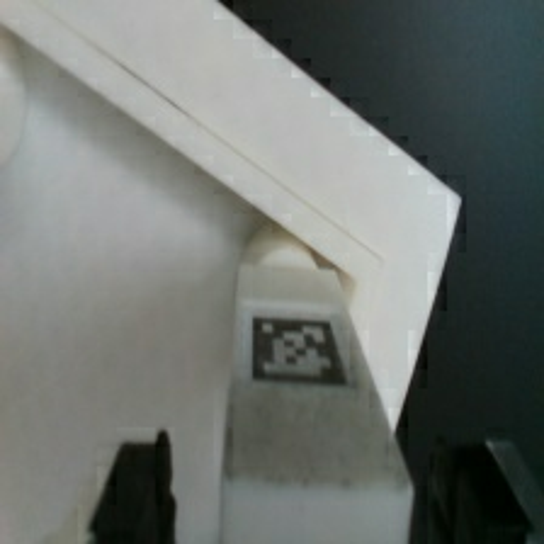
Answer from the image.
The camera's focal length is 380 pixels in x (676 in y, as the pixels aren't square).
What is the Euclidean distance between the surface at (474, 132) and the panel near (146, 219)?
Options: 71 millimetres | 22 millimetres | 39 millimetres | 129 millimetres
129 millimetres

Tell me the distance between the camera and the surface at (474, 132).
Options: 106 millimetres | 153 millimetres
153 millimetres

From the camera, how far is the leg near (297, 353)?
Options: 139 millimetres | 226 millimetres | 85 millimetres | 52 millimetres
85 millimetres

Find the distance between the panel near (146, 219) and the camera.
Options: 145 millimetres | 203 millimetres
145 millimetres

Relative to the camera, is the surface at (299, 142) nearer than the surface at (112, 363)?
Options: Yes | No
Yes

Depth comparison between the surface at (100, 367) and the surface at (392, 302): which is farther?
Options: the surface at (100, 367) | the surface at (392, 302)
the surface at (100, 367)

